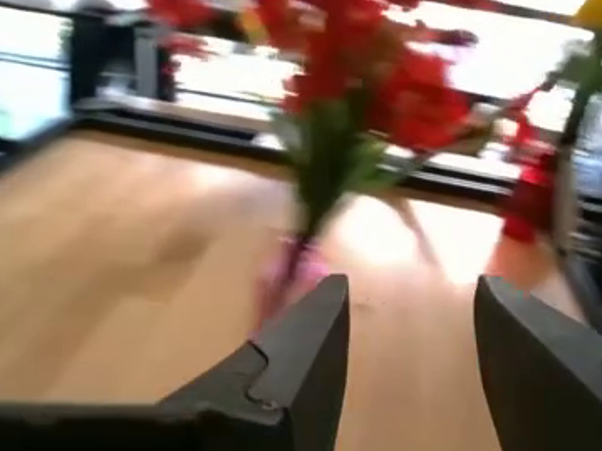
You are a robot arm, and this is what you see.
[request] Would you say the red flowers at x=342, y=37 sits under 700 millimetres away from the camera? (Y/N)
[reply] Y.
[request] Would you say the surface at x=562, y=126 sits under 300 millimetres away from the camera? (Y/N)
[reply] N.
[request] Would you say the surface at x=123, y=39 sits under 6000 millimetres away from the camera? (Y/N)
[reply] Y.
[request] Would you say the surface at x=545, y=369 sits under 110 millimetres away from the camera? (Y/N)
[reply] Y.
[request] Would you say the surface at x=534, y=200 sits under 300 millimetres away from the camera? (Y/N)
[reply] N.
[request] Would you say the surface at x=225, y=136 sits under 700 millimetres away from the camera? (Y/N)
[reply] N.
